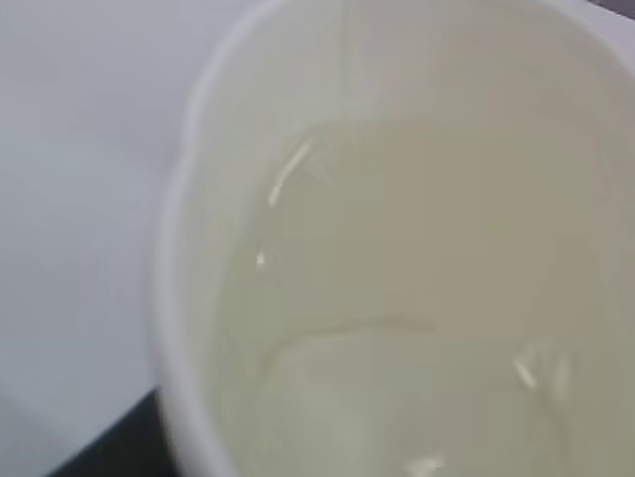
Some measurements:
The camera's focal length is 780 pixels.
Query: Estimate the real-world distance between the surface at [40, 171] and the surface at [5, 476]. Answer in a sentence.
Result: The 3D distance between the surface at [40, 171] and the surface at [5, 476] comes to 5.1 inches.
Query: The surface at [118, 86] vs the surface at [5, 476]: is the first one farther from the camera? (yes/no)
Result: yes
Query: Is the surface at [40, 171] less than 20 inches from the camera? (yes/no)
Result: yes
Query: What's the distance from my viewpoint to the surface at [23, 158]? Answer in a sentence.
Result: Along the camera's viewing axis, the surface at [23, 158] is 12.4 inches out.
Query: Which is the far one, the surface at [21, 77] or the surface at [16, 364]? Answer in a sentence.
Result: Comparing the surface at [16, 364] and the surface at [21, 77], the more distant object is the surface at [21, 77].
